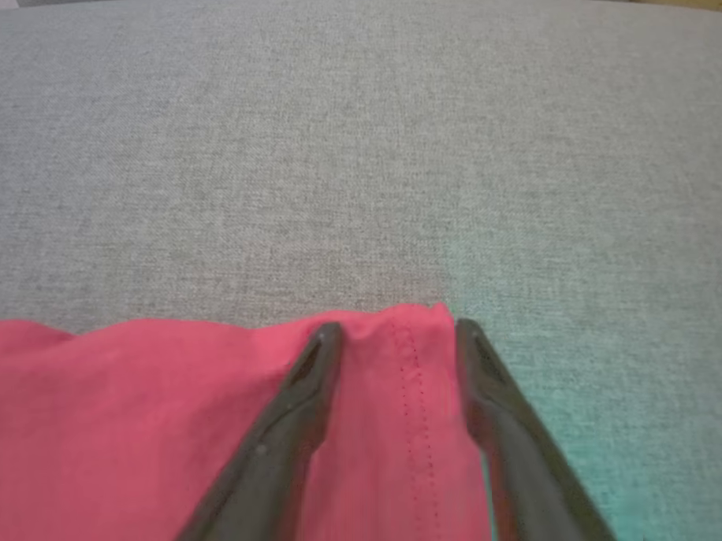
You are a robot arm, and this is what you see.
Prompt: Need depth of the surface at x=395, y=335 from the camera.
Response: 10.8 cm

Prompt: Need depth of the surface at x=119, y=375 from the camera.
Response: 10.0 cm

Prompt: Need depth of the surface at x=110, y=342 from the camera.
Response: 10.5 cm

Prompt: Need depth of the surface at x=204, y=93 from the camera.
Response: 15.8 cm

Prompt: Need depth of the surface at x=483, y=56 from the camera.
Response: 16.6 cm

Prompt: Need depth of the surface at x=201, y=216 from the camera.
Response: 12.9 cm

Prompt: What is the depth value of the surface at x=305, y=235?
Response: 12.4 cm

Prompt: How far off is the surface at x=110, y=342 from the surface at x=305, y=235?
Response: 6.0 cm

